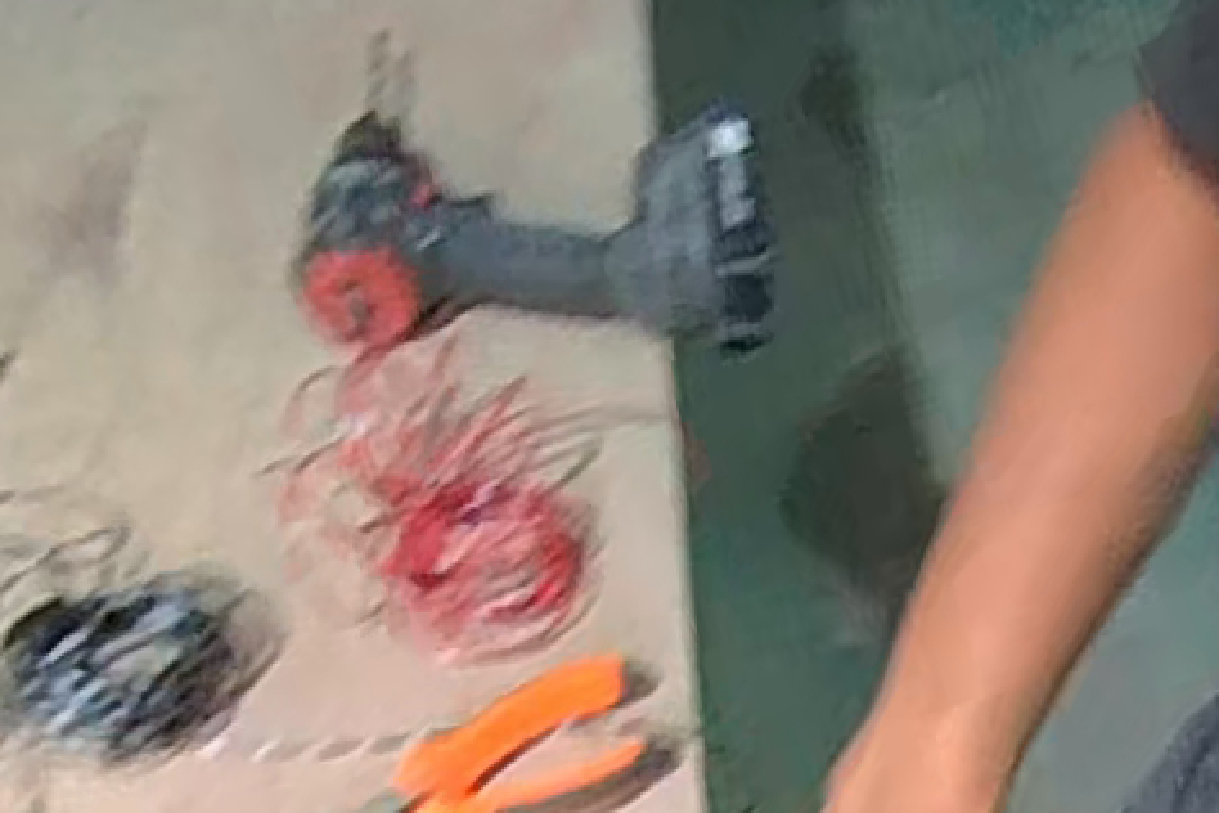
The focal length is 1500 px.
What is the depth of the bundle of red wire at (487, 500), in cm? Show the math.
Edges: (263, 473), (595, 593)
Real size ~ 15.9 cm
Size in pixels = sqrt((595 - 263)**2 + (593 - 473)**2) = 353 px
Depth = focal length * real size / size in pixels = 1500 * 15.9 / 353 = 67.6 cm
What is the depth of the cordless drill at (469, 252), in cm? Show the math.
Edges: (301, 234), (774, 234)
Real size ~ 23.8 cm
Size in pixels = 774 - 301 = 473 px
Depth = focal length * real size / size in pixels = 1500 * 23.8 / 473 = 75.5 cm
